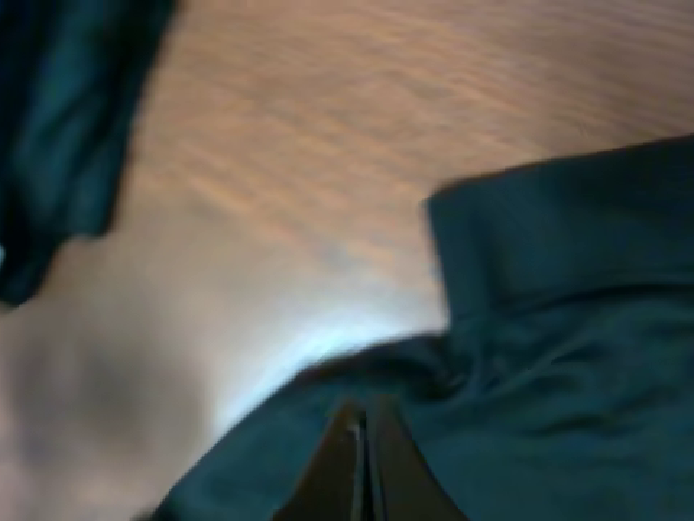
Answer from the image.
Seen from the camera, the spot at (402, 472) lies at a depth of 0.062 m.
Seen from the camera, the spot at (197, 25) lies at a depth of 0.273 m.
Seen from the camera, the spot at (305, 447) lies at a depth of 0.253 m.
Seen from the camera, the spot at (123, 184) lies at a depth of 0.289 m.
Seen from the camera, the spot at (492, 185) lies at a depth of 0.226 m.
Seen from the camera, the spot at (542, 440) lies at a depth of 0.221 m.
